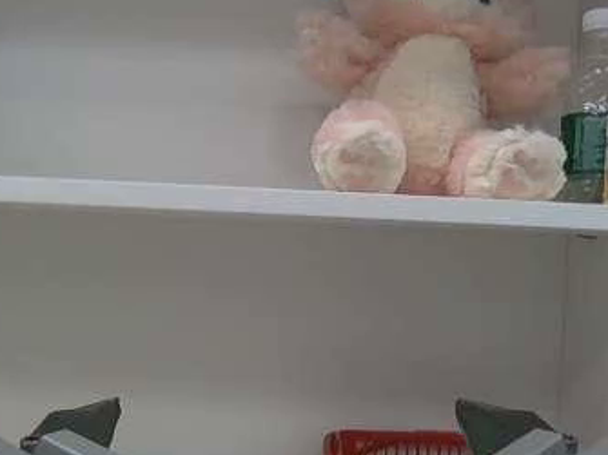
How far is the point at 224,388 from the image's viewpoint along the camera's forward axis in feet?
2.42

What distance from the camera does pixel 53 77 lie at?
73.0 cm

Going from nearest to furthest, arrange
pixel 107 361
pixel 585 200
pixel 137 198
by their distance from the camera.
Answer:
pixel 137 198 → pixel 585 200 → pixel 107 361

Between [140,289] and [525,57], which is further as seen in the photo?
[140,289]

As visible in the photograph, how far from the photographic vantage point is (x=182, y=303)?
2.411 feet

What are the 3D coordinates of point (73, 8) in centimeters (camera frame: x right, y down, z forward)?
(-24.1, -23.0, 73.2)

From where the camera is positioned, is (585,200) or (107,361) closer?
(585,200)

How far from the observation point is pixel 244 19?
745mm

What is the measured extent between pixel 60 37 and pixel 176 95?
0.446 feet

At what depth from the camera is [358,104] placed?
0.59 metres

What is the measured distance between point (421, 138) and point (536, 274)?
24.9 cm

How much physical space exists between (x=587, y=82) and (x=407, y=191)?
185mm

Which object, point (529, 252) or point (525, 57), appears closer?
point (525, 57)

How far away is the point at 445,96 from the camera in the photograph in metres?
0.62

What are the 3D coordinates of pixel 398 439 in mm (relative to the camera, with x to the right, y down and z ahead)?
(97, 220, 736)

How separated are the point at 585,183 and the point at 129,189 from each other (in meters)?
0.39

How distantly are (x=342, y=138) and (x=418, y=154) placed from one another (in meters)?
0.10

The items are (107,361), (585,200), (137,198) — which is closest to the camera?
(137,198)

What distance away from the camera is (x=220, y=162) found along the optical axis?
0.74 m

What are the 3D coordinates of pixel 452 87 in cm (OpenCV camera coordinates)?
(12.7, -12.0, 62.5)

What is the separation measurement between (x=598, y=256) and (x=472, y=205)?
0.824 feet

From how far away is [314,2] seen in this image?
29.53 inches

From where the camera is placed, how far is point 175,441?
73.1 centimetres
